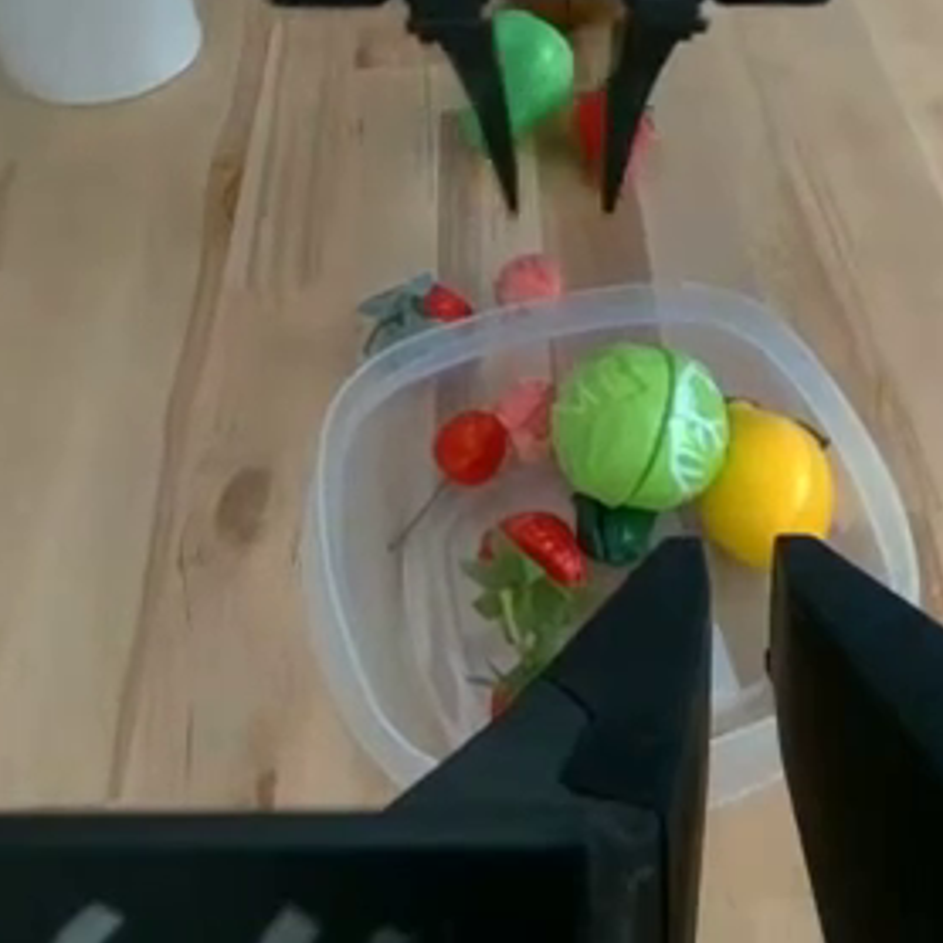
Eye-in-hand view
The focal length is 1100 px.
> Would the green cabbage-like ball go between two walls 3 inches apart? Yes or no?
Yes
> how far apart the yellow fruit near (768, 479) and the green cabbage-like ball near (636, 418)
Measure in inches. Just the number.
2.0
